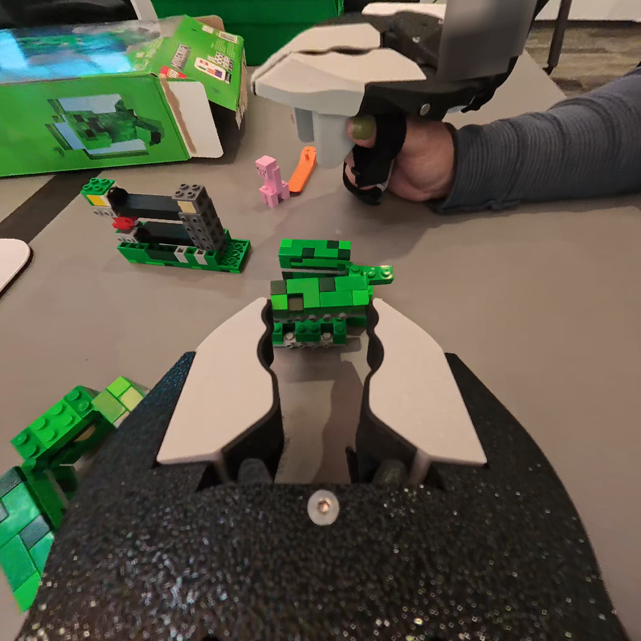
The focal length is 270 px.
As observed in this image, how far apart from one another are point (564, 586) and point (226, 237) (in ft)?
0.781

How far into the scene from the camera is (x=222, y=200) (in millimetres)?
266

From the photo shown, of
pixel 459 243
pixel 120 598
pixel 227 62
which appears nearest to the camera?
pixel 120 598

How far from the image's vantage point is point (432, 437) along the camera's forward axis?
0.066m

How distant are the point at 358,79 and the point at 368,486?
17.8 centimetres

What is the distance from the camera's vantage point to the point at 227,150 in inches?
12.48

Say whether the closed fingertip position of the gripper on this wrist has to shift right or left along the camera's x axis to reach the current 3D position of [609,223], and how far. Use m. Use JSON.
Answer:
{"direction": "right", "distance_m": 0.254}

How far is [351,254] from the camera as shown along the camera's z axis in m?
0.223

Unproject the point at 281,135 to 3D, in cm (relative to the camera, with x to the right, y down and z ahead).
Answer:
(-4.9, -23.1, 33.6)

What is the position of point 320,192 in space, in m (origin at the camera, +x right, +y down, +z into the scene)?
(0.000, -0.129, 0.271)

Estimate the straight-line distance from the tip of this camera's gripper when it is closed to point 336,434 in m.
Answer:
0.073

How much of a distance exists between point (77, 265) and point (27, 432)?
0.504 feet

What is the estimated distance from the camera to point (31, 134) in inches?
10.35

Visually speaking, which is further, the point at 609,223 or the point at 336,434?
the point at 609,223

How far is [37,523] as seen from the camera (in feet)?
0.337

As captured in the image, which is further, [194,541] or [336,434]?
[336,434]

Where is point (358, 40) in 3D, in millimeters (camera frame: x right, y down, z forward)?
(22, -162, 156)

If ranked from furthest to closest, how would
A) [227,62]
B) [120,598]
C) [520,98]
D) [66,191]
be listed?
1. [520,98]
2. [227,62]
3. [66,191]
4. [120,598]

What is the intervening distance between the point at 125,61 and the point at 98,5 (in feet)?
2.152

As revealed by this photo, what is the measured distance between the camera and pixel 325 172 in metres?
0.289

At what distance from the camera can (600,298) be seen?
7.65 inches

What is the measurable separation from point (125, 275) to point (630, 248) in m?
0.410

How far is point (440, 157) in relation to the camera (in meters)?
0.205

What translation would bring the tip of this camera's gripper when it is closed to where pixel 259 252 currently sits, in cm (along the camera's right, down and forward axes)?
(-5.2, -4.8, 8.3)

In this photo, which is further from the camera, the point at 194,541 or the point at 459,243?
the point at 459,243

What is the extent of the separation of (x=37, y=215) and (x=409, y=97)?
0.340 metres

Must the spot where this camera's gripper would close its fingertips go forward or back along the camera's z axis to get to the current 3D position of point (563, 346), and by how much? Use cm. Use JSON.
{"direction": "forward", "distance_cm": 3.1}
